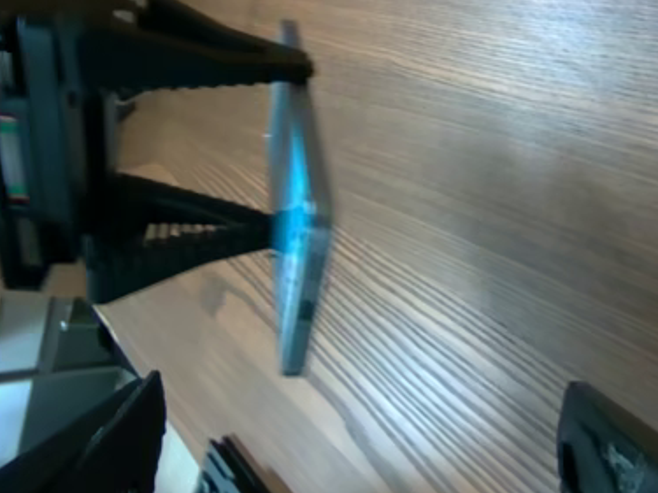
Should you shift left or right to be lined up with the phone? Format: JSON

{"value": "left"}

